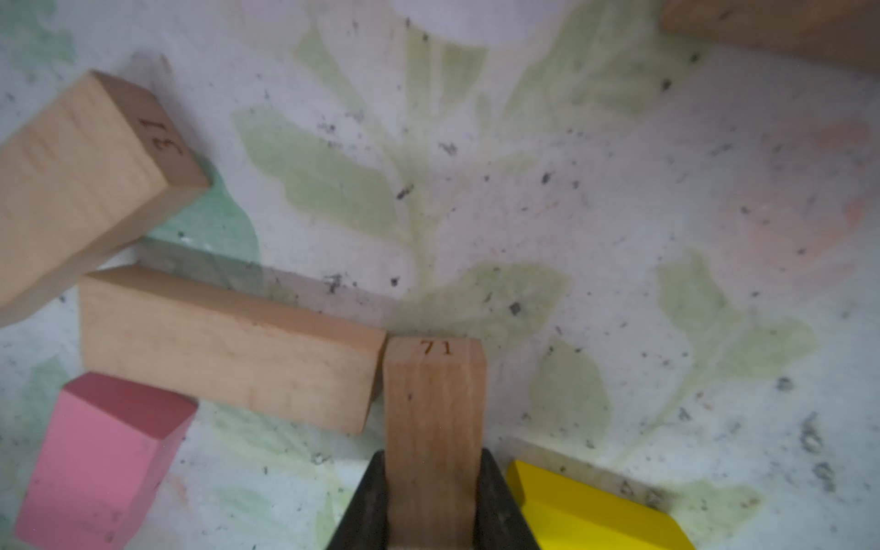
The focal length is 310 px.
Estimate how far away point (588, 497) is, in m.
0.10
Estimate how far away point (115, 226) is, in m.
0.07
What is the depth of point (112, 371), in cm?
8.1
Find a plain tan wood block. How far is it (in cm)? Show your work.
Location: (432, 369)
Opposite edges: (386, 442), (481, 442)
Span in pixels = 481 - 386 = 95 px
Real span ≈ 2.4 cm
Depth = focal length × real span / span in pixels = 310 × 2.4 / 95 = 7.8 cm
